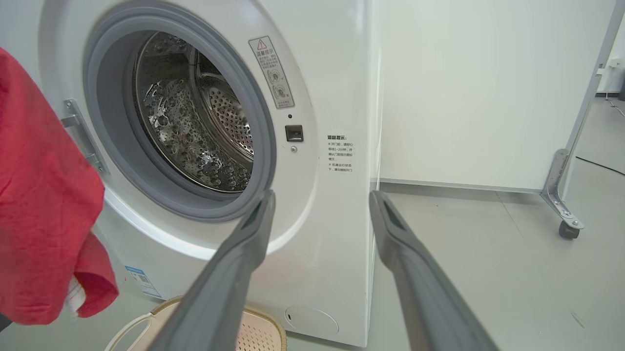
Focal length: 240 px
Q1. From where the camera is, is the spot at x=305, y=152 the more distant one compared to the wheeled metal leg seen at x=566, y=214? Return a boolean.
A1. False

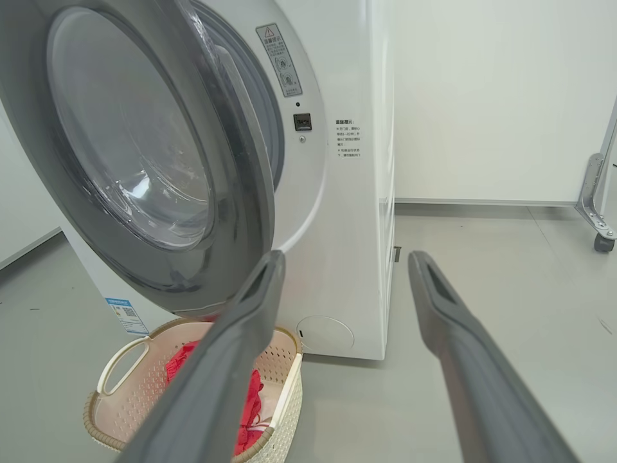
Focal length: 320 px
Q2. From where the camera is, is the spot at x=407, y=35 the more distant one compared to the warning sticker seen at x=279, y=51? Return a boolean.
A2. True

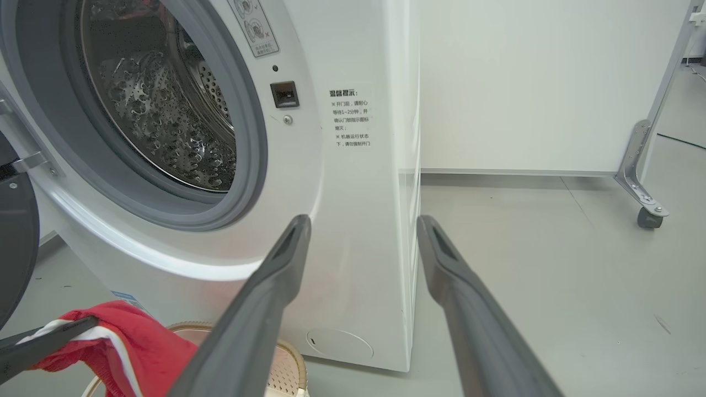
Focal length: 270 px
Q3. From where the camera is, is the wheeled metal frame leg seen at x=634, y=157 the more distant one compared to the washing machine seen at x=353, y=182? Return a boolean.
A3. True

